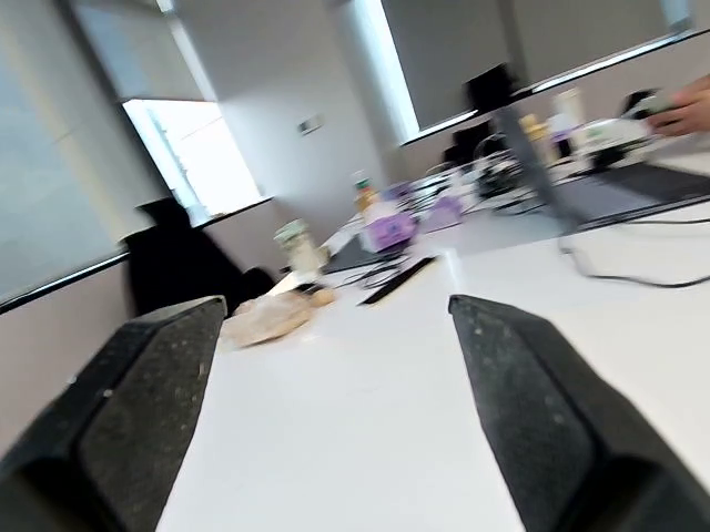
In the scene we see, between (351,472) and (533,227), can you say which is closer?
(351,472)

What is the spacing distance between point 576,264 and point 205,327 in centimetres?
54.0

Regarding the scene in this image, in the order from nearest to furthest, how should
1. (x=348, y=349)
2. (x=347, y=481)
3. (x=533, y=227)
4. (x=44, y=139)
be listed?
(x=347, y=481) < (x=348, y=349) < (x=533, y=227) < (x=44, y=139)

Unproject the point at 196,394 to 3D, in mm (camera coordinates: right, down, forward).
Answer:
(-37, 27, 84)

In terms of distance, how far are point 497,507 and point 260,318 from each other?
1.668 feet

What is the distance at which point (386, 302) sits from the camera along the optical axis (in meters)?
0.601

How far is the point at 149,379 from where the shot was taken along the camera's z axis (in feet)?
0.219

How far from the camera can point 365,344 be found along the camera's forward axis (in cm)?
49.2

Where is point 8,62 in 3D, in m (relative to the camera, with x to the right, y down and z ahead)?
(-1.365, -0.899, 1.299)

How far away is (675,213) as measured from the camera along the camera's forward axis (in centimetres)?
50.9

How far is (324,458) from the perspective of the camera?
326mm

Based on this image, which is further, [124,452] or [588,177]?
[588,177]

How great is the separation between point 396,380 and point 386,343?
0.288ft

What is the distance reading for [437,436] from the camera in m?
0.302

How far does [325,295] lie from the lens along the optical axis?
2.291 feet

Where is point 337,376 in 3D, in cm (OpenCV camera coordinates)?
(-1.2, 12.1, 44.3)

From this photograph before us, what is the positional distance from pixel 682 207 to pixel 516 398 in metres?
0.676

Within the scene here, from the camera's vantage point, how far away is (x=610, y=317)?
36.1cm

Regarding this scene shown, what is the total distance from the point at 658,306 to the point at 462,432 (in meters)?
0.255

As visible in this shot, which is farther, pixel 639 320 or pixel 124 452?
pixel 639 320

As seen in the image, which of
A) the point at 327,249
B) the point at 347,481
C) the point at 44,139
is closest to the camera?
the point at 347,481

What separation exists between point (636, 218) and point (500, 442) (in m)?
0.652

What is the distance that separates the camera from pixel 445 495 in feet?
0.826
